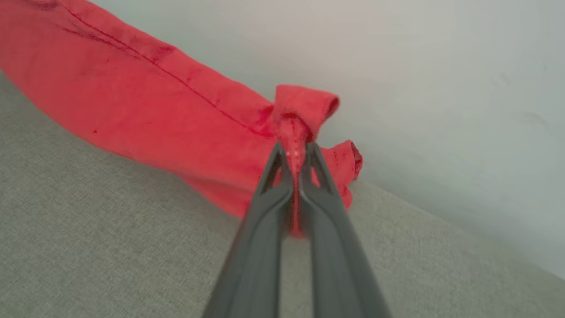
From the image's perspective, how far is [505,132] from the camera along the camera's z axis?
1.092ft

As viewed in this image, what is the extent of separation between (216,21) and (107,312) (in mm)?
363

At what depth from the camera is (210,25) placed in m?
0.423

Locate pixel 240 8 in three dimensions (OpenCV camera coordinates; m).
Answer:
(-0.056, -0.199, 0.381)

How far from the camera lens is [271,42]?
39.6cm

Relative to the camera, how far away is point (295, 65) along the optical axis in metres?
0.404

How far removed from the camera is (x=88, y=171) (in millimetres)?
263

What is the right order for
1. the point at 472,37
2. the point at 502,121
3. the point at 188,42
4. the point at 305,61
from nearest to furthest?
the point at 472,37 < the point at 502,121 < the point at 305,61 < the point at 188,42

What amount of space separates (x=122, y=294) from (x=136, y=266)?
19 mm

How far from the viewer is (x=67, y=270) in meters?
0.213

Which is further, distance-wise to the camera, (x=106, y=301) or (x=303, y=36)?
(x=303, y=36)

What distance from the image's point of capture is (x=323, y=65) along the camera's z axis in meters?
0.383

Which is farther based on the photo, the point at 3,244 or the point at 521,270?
the point at 521,270

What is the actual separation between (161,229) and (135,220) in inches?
0.88

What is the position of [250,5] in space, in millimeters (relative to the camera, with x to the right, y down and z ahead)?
(-42, -199, 372)

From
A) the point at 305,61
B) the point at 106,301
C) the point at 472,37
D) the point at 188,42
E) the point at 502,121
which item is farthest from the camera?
the point at 188,42

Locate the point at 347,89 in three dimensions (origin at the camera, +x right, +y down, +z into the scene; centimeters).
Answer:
(8.7, -9.4, 39.2)

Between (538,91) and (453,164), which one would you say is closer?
(538,91)

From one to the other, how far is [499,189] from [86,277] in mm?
455

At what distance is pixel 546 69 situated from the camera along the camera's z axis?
0.270 metres

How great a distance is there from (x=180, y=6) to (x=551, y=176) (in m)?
0.537

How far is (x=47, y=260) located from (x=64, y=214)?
0.117 ft

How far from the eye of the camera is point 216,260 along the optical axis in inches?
9.29
